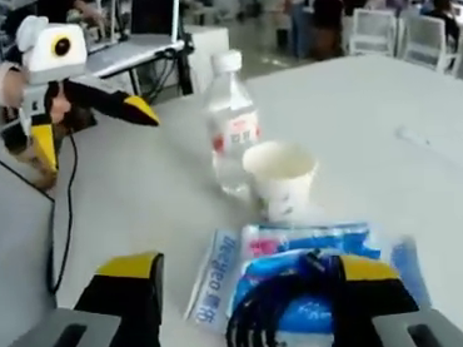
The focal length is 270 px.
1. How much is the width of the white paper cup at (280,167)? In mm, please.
58
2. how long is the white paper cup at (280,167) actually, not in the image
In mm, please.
86
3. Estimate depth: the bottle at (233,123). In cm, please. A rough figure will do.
28
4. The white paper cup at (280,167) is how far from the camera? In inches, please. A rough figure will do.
11
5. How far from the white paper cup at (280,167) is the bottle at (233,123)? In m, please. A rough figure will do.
0.07
